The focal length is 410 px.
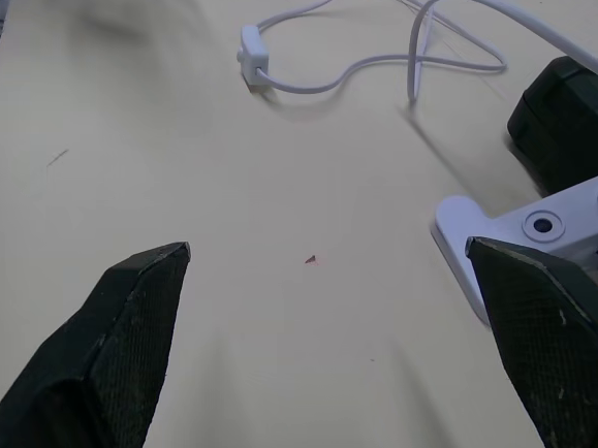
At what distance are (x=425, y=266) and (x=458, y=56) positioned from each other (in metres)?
0.24

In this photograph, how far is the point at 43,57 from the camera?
0.914 ft

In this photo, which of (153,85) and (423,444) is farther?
(153,85)

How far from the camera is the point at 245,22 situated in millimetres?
352

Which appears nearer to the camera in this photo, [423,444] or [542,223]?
[423,444]

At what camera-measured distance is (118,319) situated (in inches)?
2.51

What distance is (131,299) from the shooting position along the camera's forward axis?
68 mm

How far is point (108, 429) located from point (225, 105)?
9.63 inches

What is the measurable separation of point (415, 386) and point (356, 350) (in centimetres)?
2.9

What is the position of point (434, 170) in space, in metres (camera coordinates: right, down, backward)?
(0.090, -0.035, -0.271)

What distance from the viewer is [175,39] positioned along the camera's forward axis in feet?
1.05

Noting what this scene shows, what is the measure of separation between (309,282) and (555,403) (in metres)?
0.14

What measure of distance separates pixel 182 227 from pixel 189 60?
0.16m

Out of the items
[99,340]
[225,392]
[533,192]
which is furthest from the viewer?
[533,192]

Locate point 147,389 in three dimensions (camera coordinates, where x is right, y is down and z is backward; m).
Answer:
(-0.028, 0.031, -0.075)

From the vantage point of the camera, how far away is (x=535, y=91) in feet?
0.86

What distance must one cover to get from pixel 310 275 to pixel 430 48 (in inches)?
10.79

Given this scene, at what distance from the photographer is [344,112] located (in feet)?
0.96

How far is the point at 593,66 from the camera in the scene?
0.616ft

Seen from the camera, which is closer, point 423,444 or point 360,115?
point 423,444

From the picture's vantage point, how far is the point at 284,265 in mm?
205

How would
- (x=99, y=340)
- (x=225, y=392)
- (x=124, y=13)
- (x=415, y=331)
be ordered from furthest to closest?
1. (x=124, y=13)
2. (x=415, y=331)
3. (x=225, y=392)
4. (x=99, y=340)

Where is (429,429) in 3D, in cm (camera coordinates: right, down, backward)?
(5.3, 8.4, -16.6)
